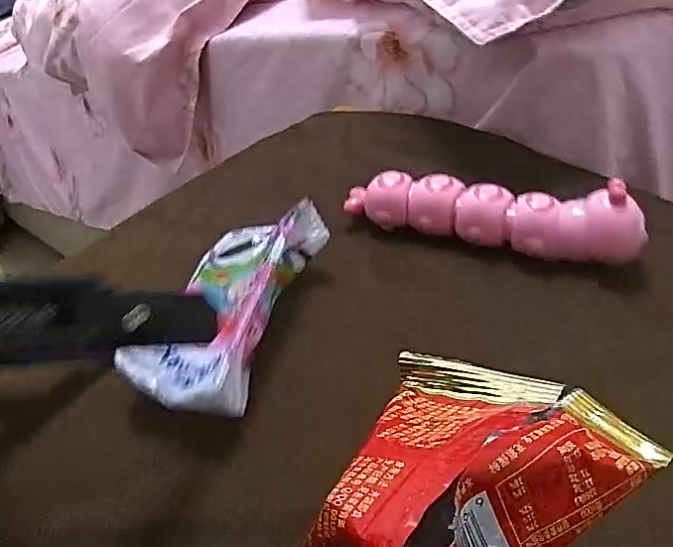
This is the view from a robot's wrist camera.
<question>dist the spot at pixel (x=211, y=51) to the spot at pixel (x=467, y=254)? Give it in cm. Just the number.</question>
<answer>41.5</answer>
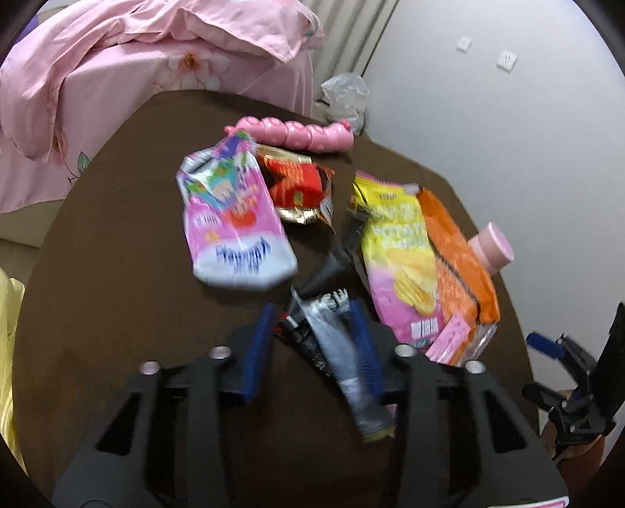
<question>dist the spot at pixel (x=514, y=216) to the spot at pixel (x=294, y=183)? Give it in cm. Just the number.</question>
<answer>80.1</answer>
